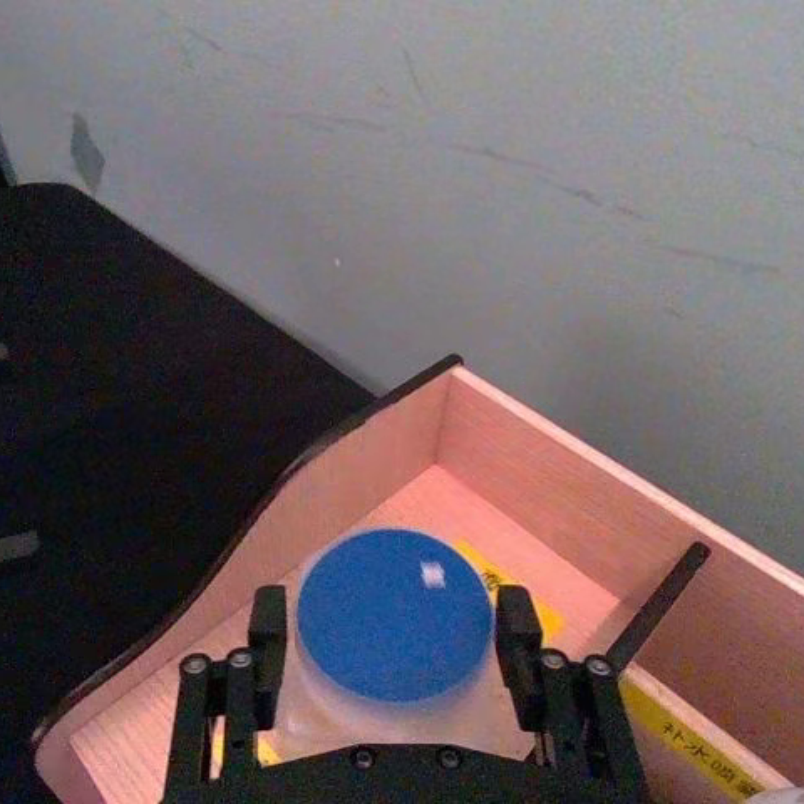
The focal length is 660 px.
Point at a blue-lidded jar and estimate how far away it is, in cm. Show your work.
Pixel: (394, 613)
Opposite edges: (300, 590), (489, 640)
Size in the image = √((489 − 300)² + (640 − 590)²) = 196 px
Real size ≈ 4.5 cm
Distance from the camera = focal length × real size / size in the image = 660 × 4.5 / 196 = 15.2 cm
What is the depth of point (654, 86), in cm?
24.3
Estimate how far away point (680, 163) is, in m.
0.249
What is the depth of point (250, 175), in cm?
44.9
